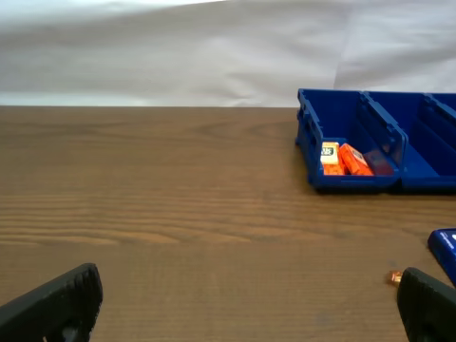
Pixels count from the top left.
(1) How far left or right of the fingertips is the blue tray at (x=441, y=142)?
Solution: right by 9.9 inches
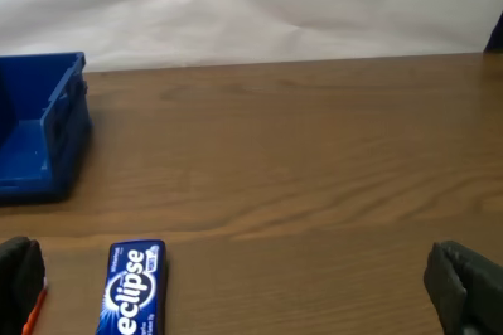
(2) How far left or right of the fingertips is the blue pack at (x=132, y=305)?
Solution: left by 2.6 inches
